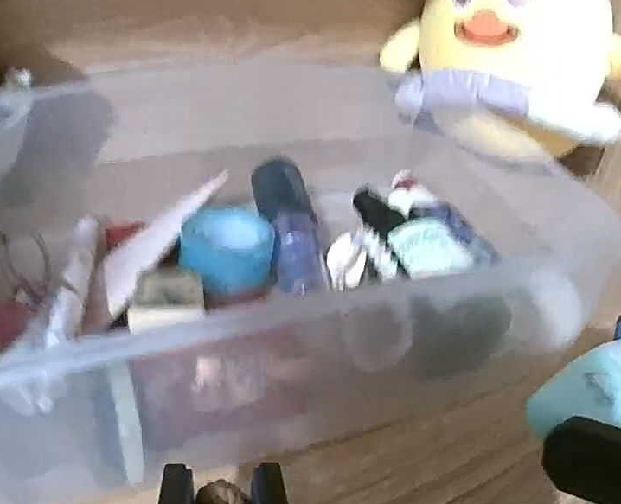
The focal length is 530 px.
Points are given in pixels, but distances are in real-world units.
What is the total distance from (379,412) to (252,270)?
77 mm

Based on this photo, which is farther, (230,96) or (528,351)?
(230,96)

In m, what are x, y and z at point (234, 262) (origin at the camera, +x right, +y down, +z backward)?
(-0.030, 0.004, -0.210)

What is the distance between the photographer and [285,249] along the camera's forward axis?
0.738 ft

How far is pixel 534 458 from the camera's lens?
18.7cm

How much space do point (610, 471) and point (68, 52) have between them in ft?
1.16

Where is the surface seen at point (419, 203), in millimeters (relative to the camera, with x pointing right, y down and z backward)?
(59, -27, -284)

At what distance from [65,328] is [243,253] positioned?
81mm

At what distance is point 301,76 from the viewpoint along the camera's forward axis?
25.9 centimetres

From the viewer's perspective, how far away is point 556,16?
0.31 m

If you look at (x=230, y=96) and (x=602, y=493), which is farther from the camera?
(x=230, y=96)

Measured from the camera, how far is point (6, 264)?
22.2 cm

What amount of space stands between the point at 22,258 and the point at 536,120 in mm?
304

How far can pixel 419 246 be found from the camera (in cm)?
20.8

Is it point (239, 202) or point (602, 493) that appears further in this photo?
point (239, 202)

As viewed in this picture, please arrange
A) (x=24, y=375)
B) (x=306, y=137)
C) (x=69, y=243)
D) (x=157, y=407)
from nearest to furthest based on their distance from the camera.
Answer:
(x=24, y=375)
(x=157, y=407)
(x=69, y=243)
(x=306, y=137)

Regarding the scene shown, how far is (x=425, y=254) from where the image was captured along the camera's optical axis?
0.20m

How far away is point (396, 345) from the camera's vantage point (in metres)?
0.15

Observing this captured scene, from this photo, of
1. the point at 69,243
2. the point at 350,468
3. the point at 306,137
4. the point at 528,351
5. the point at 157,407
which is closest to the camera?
the point at 157,407

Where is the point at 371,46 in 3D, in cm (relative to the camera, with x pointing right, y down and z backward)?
(5.6, -17.5, -42.7)

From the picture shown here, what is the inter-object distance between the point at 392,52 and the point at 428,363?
32.6 centimetres

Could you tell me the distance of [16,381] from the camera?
0.09 m

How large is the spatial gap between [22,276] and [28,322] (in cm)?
5.9
